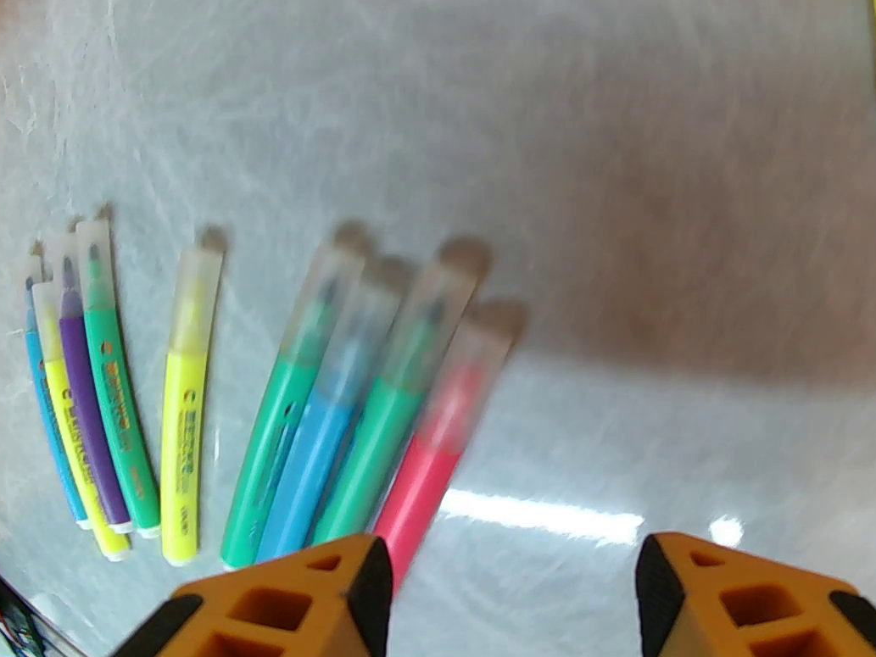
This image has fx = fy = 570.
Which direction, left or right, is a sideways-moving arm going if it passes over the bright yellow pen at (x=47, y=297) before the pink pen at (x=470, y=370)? right
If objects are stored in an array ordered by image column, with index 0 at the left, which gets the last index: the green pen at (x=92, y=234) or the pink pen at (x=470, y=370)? the pink pen
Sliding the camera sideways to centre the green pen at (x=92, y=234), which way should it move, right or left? left
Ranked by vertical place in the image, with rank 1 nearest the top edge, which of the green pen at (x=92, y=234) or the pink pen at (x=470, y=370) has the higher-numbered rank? the pink pen
